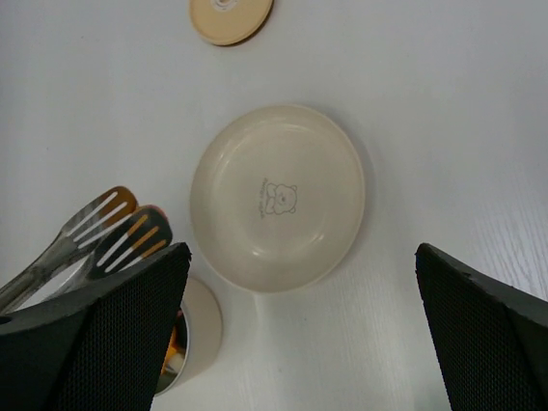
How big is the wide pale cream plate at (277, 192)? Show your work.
True size: about 19.5 cm
Edge pixels: (277, 106), (277, 291)
Size in pixels = 291 - 106 = 185 px
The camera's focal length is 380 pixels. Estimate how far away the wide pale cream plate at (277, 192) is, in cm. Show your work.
Distance = focal length * true size / size in pixels = 380 * 19.5 / 185 = 40.1 cm
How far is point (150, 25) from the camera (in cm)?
51.9
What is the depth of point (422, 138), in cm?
37.4
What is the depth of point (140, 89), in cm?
50.6
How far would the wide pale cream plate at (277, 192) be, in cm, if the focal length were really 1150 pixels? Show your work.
Distance = focal length * true size / size in pixels = 1150 * 19.5 / 185 = 121.2 cm
